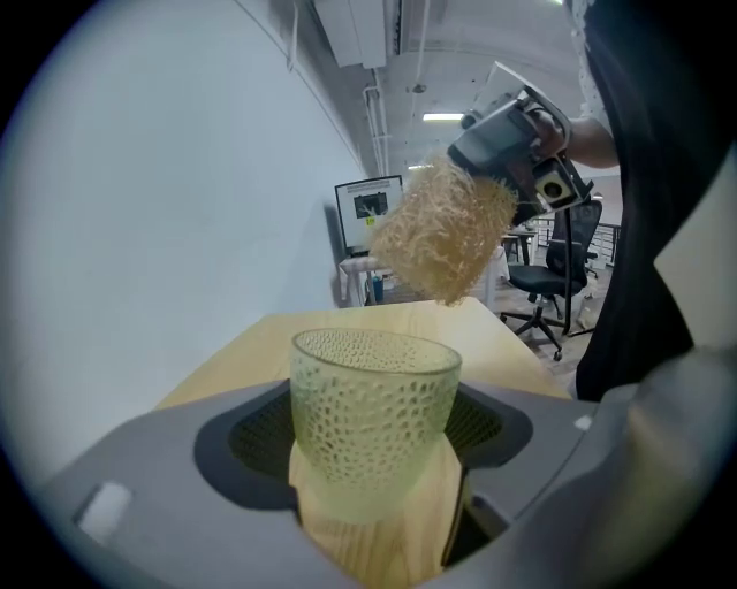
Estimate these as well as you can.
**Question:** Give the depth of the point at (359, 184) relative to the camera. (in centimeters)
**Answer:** That's 97.3 cm.

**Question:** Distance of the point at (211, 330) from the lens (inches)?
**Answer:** That's 12.8 in.

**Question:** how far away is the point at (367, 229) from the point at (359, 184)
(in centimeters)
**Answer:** Around 28.8 cm, point to point.

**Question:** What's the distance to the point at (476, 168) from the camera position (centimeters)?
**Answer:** The point at (476, 168) sits about 7.9 cm away.

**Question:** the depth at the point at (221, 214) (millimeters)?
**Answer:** Approximately 362 mm.

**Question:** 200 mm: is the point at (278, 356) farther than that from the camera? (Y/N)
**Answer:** Y

